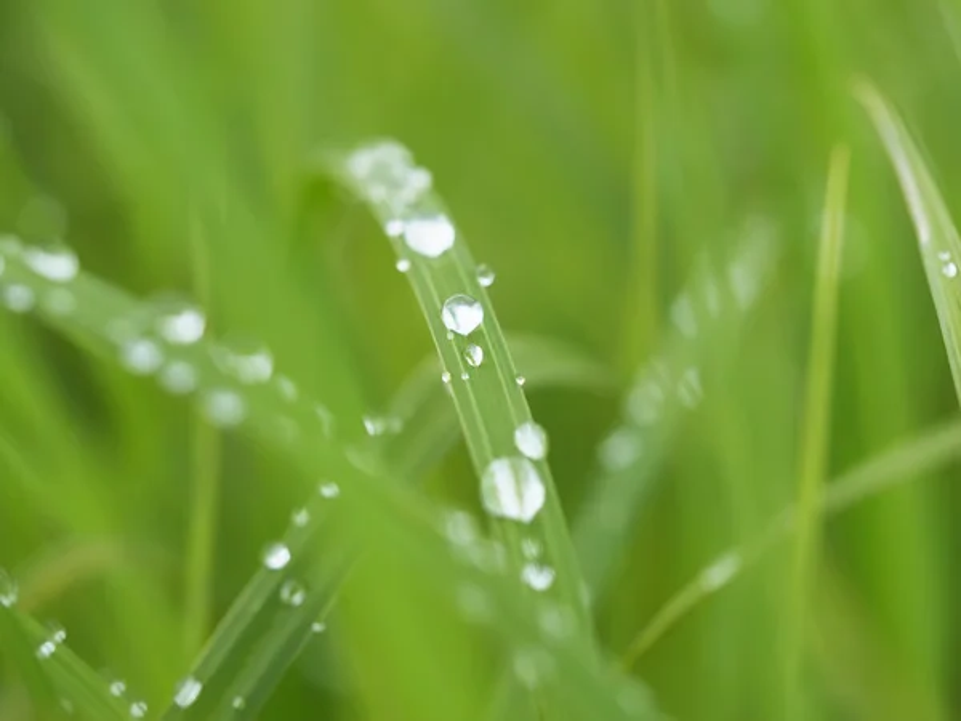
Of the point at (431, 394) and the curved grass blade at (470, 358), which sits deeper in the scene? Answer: the point at (431, 394)
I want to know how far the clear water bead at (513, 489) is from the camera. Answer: roughly 0.104 m
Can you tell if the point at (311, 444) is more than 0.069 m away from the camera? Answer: yes
